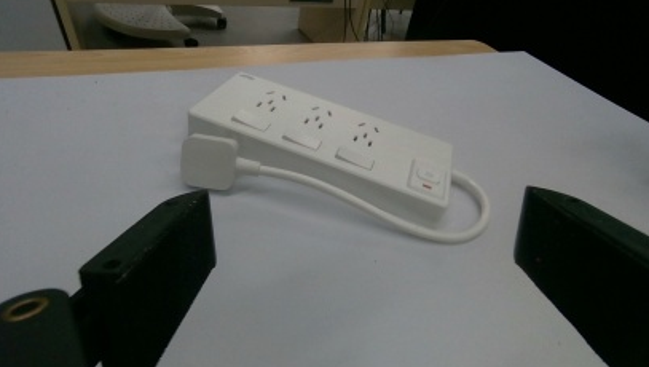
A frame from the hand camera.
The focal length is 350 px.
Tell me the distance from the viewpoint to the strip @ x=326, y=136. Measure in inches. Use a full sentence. The strip @ x=326, y=136 is at a depth of 11.0in.
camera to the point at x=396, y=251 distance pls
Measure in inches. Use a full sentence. Measured from the camera, the point at x=396, y=251 is 9.5in away.
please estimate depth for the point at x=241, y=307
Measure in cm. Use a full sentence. From the viewpoint of this photo, the point at x=241, y=307 is 19.4cm away.
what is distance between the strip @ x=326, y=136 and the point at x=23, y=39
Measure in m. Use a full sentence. The segment joining the strip @ x=326, y=136 and the point at x=23, y=39 has a length of 1.258m.
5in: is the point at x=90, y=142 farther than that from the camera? yes
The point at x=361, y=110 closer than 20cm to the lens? no
